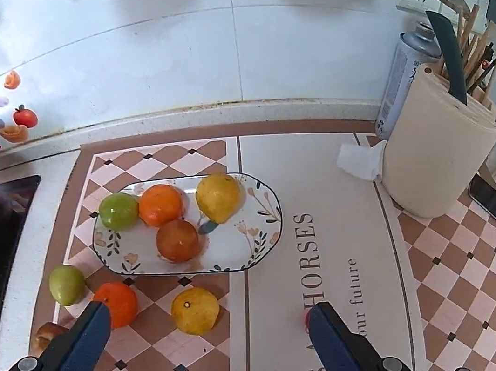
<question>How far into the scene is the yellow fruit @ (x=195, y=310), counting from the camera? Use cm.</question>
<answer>About 31.2 cm.</answer>
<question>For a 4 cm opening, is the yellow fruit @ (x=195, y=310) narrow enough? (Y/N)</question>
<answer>N.</answer>
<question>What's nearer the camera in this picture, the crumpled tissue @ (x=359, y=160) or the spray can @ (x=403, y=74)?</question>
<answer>The spray can.</answer>
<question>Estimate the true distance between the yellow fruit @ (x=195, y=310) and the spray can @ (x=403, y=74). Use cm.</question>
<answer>About 46.1 cm.</answer>
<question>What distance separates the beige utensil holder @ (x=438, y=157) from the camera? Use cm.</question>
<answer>About 28.0 cm.</answer>
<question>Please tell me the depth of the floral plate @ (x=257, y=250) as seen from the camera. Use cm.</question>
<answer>About 37.6 cm.</answer>
